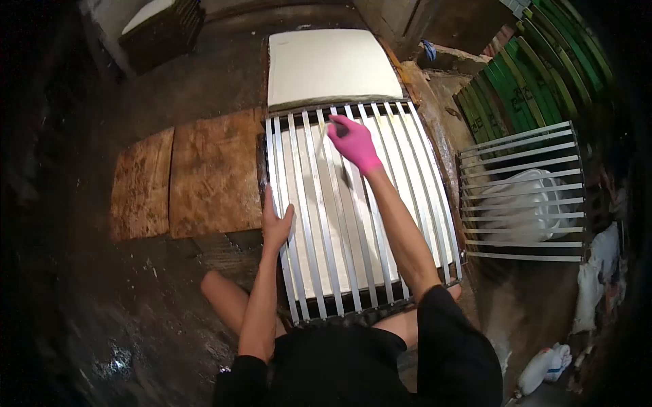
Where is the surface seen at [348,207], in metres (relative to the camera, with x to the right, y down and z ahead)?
(0.058, 0.003, 0.528)

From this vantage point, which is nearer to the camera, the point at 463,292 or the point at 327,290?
the point at 327,290

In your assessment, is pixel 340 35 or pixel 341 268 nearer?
pixel 341 268

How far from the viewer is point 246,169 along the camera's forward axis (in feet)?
2.77

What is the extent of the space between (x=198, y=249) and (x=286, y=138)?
603 millimetres

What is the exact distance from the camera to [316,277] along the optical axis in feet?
1.63

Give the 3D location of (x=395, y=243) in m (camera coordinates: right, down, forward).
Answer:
(0.132, 0.070, 0.368)

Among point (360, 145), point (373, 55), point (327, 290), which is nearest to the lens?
point (360, 145)

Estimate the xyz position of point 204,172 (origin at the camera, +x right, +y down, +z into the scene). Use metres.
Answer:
(-0.552, -0.151, 0.833)

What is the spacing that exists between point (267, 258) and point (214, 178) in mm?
585

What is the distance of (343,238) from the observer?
0.51 metres

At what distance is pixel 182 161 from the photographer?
2.732ft

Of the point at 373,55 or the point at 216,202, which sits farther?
the point at 216,202

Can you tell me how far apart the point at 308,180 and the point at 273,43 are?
65.7cm

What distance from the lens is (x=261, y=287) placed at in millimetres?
399

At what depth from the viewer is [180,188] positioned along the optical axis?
813mm

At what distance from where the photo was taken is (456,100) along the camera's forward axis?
3.119ft

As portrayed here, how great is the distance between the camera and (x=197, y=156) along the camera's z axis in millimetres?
842

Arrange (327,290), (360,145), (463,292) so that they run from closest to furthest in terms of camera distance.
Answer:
1. (360,145)
2. (327,290)
3. (463,292)

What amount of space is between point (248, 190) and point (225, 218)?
156mm

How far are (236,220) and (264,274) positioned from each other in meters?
0.45

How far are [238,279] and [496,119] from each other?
1.38 meters

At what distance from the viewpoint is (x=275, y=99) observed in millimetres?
605
